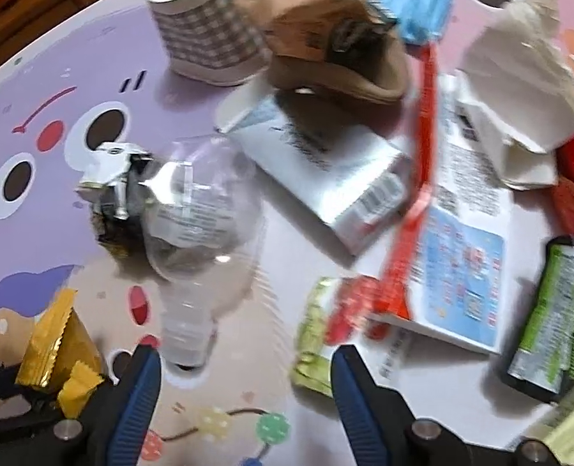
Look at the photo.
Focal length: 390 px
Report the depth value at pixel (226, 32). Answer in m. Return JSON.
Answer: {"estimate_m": 0.226}
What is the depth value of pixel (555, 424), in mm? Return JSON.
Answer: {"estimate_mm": 138}
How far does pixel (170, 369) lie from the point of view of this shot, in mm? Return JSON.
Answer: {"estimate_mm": 205}
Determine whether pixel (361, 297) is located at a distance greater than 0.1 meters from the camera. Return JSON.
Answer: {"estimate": true}
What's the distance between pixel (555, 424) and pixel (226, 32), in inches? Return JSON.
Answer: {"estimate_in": 11.4}
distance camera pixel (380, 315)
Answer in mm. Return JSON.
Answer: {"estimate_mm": 148}
